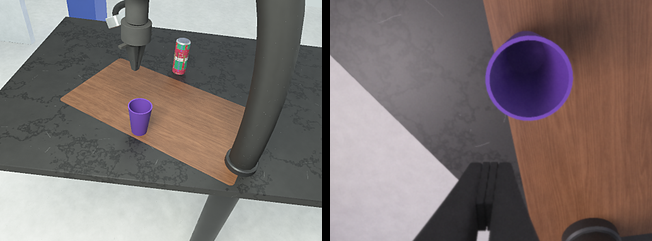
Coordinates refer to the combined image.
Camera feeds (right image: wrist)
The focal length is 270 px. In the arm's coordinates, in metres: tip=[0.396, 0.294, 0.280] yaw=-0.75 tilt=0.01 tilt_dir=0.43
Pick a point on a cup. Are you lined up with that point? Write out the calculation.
Cup: at (529, 77)
Going straight down, the gripper lands at: (508, 50)
Offset right in the image ~ 0.021 m
Offset up in the image ~ -0.026 m
Image right, in the arm's axes = (cos(yaw), sin(yaw)) = (cos(-0.75), sin(-0.75)) = (0.732, -0.682)
Image up, in the arm's axes = (-sin(yaw), cos(yaw)) = (0.682, 0.732)
Move = offset right * image right + offset up * image up = 0.021 * (0.732, -0.682) + (-0.026) * (0.682, 0.732) = (-0.002, -0.033) m
Target = tip + move = (0.396, 0.294) + (-0.002, -0.033) = (0.394, 0.261) m
Length of the move = sqrt((-0.002)**2 + (-0.033)**2) = 0.033 m
Lined up (within 0.02 m)? 0.033 >= 0.02, so no
